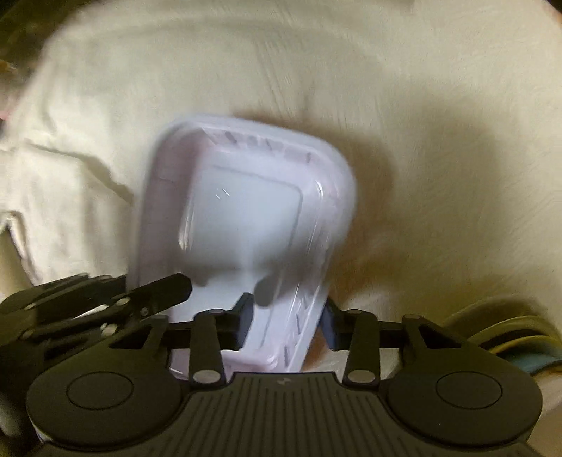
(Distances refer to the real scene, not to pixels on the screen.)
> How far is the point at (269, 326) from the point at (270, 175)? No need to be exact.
97 mm.
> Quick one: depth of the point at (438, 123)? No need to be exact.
174 mm.
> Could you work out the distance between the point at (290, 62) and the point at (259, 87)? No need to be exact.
31 mm.
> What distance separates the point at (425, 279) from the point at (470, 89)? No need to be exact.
169 mm.
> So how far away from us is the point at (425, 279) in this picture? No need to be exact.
174 mm.
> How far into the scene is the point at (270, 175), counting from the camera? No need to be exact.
155 mm.
